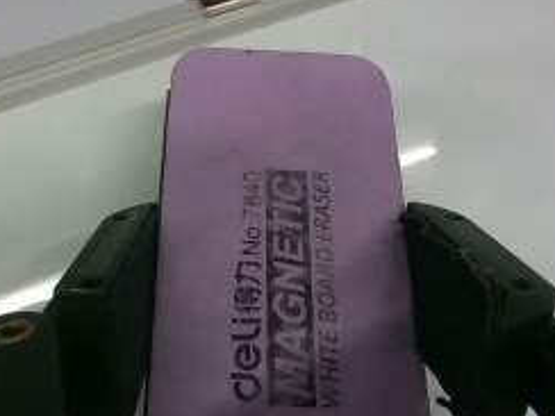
1. Quick one: depth of the purple magnetic eraser @ 280,294? Reply in plain English.
It's roughly 3.2 inches from the lens.
2. Which is nearer to us in this shot, the point at 239,92 or the point at 230,26? Reply in plain English.
It looks like the point at 239,92 is nearer.
3. Between the point at 105,112 and the point at 515,39, which is nearer the lens? Reply in plain English.
The point at 105,112 is closer to the camera.
4. Which is nearer to the camera, would you say: the point at 35,128 or the point at 526,10? Reply in plain English.
The point at 35,128 is closer to the camera.
5. what's the real distance the point at 537,46 to the point at 239,92
Reply in plain English.
4.5 inches or so.
6. What's the camera depth reading for the point at 537,46? Reply in plain English.
Roughly 6.5 inches.
